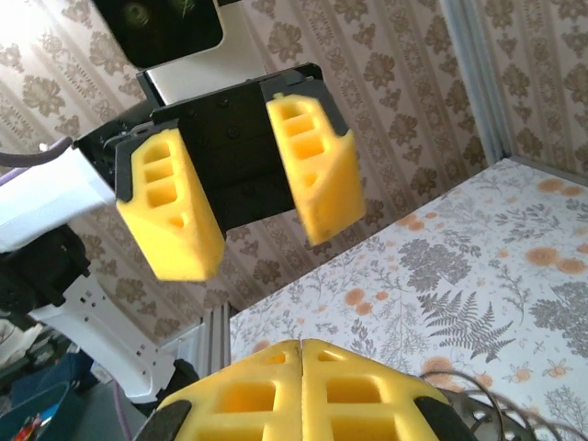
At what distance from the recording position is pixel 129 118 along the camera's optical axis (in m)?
0.26

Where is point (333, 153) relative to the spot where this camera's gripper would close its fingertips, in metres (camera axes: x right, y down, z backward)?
(0.011, -0.058, -0.026)

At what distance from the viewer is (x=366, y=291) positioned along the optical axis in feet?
2.18

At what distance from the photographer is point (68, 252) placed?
414 millimetres

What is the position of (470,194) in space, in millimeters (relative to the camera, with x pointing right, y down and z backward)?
(359, -53, -735)

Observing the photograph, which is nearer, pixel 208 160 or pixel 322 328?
pixel 208 160

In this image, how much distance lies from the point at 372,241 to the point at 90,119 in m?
0.60

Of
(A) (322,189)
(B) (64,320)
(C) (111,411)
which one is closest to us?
(A) (322,189)

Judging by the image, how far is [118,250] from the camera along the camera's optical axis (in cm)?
77.3

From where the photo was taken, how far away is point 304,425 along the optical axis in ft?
0.18

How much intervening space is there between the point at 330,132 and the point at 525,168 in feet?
2.43

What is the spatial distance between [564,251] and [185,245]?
59.6 cm

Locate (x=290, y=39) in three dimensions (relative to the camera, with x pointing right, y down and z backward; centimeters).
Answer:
(-1.1, -33.6, -66.6)

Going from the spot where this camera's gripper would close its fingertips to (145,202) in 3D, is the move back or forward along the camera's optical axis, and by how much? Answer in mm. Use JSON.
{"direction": "forward", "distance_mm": 26}

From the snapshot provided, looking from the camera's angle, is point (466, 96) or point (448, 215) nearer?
point (448, 215)

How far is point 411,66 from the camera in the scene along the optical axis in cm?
72.3

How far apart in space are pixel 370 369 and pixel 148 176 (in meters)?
0.10

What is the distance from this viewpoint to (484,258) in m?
0.58

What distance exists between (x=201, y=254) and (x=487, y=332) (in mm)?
494

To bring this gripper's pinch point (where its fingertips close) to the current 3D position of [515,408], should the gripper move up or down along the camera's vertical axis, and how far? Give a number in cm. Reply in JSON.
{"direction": "down", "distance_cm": 17.5}

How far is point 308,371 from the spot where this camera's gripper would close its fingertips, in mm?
21

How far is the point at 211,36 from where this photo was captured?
0.15 m

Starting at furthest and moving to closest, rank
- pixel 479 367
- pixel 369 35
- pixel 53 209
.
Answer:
pixel 369 35 > pixel 479 367 > pixel 53 209

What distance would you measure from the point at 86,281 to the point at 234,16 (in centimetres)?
40.4

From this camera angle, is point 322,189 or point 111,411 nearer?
point 322,189

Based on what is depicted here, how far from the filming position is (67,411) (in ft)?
2.47

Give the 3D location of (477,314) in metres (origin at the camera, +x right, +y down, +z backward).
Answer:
(0.260, 0.136, -0.512)
